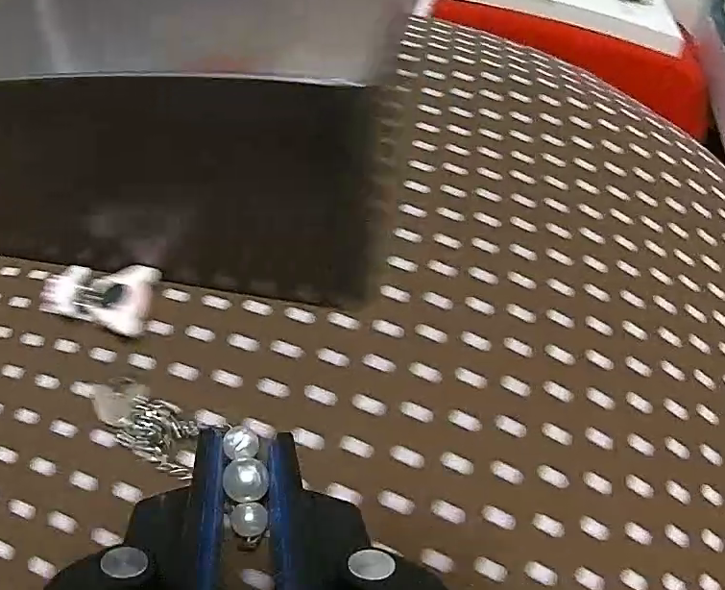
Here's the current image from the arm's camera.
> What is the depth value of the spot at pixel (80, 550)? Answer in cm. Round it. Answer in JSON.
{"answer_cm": 11}
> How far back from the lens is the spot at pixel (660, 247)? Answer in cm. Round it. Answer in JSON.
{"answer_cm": 18}
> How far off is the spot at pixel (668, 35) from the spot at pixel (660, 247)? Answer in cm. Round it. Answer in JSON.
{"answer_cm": 119}
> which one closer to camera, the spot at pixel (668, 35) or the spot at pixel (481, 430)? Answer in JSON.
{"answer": "spot at pixel (481, 430)"}
